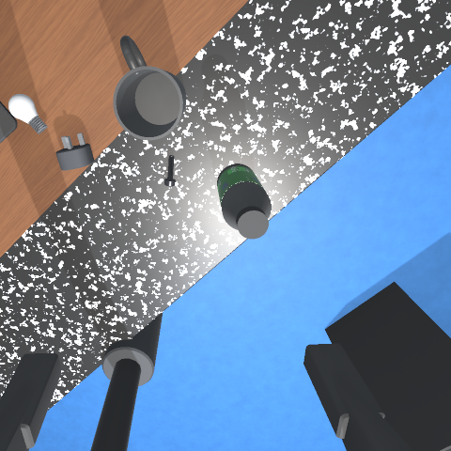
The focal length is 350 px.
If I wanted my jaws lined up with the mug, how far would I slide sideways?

Left: 3.4 cm

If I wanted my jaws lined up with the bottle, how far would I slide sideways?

Right: 7.1 cm

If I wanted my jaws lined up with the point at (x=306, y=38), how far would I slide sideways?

Right: 15.6 cm

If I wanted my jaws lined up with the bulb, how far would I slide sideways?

Left: 18.3 cm

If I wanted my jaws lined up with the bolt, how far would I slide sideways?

Left: 0.5 cm

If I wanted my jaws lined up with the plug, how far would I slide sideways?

Left: 12.4 cm

